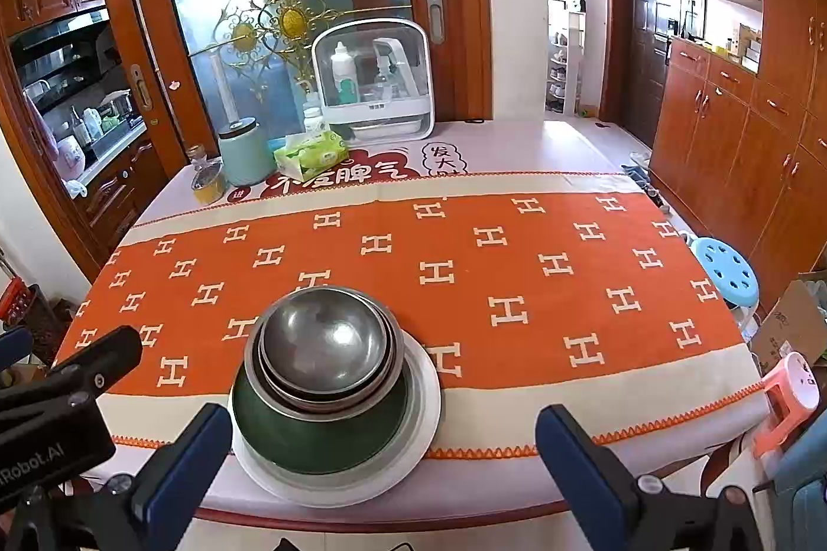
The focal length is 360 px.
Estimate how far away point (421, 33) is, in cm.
60.5
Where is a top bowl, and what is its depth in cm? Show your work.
Pixel: (321, 338)
Edge pixels: (260, 341), (386, 341)
Span in pixels = 386 − 260 = 126 px
Real span ≈ 11.3 cm
Distance from the camera = focal length × real span / span in pixels = 360 × 11.3 / 126 = 32.3 cm
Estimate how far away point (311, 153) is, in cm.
69.3
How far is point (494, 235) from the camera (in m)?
0.528
